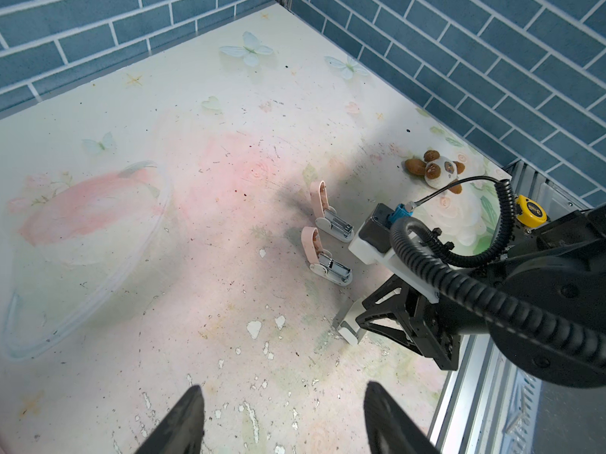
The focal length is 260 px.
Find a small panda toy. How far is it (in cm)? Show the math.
Position in the image: (441, 170)
Edges: (412, 158), (456, 179)
Size in the image = sqrt((456 - 412)^2 + (179 - 158)^2) = 49 px
Real size ≈ 9.0 cm
Distance = focal length * real size / size in the image = 260 * 9.0 / 49 = 47.8 cm
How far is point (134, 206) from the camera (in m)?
0.360
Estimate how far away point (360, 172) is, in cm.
48.3
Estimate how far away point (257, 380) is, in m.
0.306
